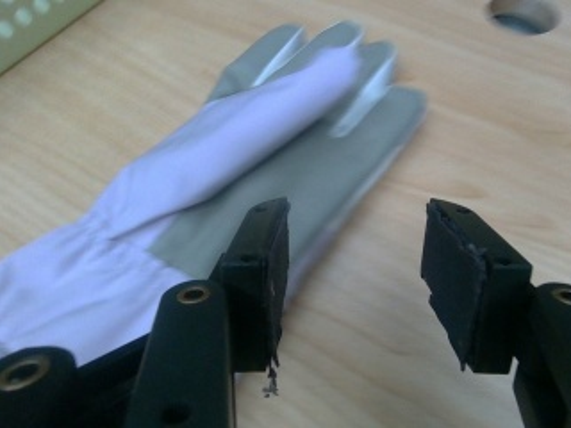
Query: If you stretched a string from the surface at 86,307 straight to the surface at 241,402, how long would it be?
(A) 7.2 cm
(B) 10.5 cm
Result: A
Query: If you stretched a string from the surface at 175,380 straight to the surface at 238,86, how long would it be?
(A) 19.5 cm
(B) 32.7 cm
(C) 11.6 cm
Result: A
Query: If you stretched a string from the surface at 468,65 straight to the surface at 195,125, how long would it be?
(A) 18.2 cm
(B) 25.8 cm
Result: A
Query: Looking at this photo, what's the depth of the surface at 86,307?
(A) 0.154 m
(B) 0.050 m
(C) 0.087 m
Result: A
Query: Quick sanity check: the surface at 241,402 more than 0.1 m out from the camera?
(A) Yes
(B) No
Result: A
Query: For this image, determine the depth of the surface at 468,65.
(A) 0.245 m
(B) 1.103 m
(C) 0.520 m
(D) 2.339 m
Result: A
